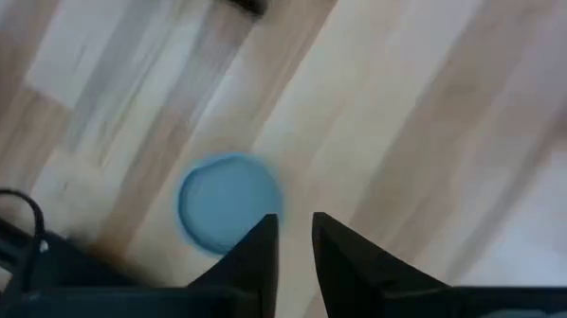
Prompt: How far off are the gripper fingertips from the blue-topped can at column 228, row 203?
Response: 0.133m

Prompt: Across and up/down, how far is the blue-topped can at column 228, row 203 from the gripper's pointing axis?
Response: 0.039m to the left / 0.046m down

